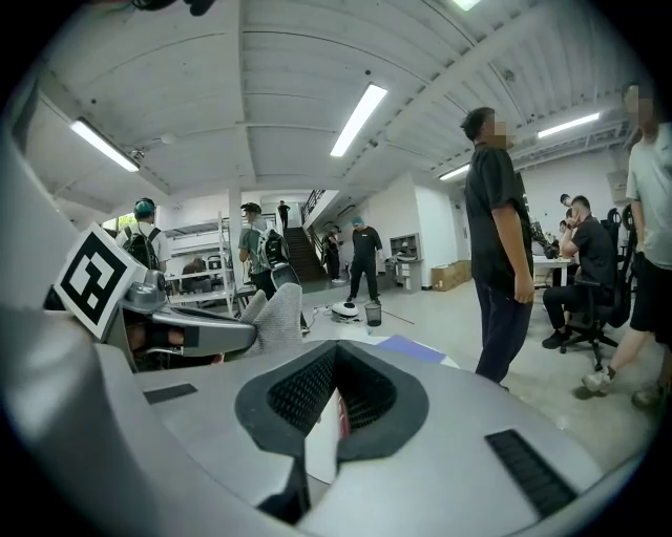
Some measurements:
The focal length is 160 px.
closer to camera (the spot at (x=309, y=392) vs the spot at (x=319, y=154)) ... the spot at (x=309, y=392)
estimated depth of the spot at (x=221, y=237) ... 2.25 m
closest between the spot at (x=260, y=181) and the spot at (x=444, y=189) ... the spot at (x=260, y=181)
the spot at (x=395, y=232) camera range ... 3.75 m
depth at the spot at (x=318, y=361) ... 0.08 m
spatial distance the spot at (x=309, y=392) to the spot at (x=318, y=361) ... 0.02 m
